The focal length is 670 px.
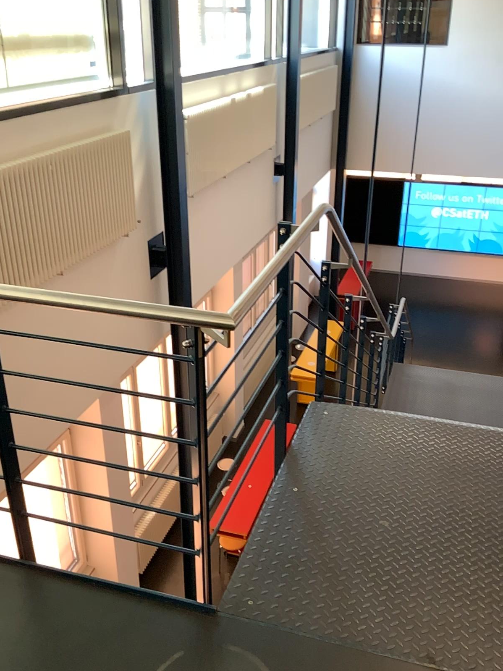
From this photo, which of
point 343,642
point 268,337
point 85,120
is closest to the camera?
point 343,642

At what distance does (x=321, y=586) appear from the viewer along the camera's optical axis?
83.1 inches

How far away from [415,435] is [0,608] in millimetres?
1761

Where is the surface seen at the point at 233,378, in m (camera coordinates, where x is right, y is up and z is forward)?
(-0.06, -0.14, 2.12)

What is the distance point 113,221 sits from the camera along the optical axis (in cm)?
483

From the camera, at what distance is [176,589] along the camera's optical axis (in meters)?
2.08

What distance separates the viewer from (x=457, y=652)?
1.89 m

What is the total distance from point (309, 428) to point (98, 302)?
1498 mm

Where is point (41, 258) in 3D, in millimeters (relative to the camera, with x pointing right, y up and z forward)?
(-1262, 461, 4052)

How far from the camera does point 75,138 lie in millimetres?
4385

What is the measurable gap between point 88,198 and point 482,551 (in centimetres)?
337

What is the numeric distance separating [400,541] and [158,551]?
824 mm

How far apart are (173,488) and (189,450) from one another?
0.80 feet

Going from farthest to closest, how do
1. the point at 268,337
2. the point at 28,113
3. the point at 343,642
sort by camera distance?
1. the point at 28,113
2. the point at 268,337
3. the point at 343,642

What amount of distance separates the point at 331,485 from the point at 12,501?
115 cm

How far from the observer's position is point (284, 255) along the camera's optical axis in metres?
2.22

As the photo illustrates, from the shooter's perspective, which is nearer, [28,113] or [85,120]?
[28,113]

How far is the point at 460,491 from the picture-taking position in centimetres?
254

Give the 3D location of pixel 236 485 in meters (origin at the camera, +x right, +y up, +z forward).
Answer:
(-0.05, -0.52, 2.31)

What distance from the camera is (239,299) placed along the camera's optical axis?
72.2 inches

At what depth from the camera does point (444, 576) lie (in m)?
2.15

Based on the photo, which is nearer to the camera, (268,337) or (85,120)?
(268,337)
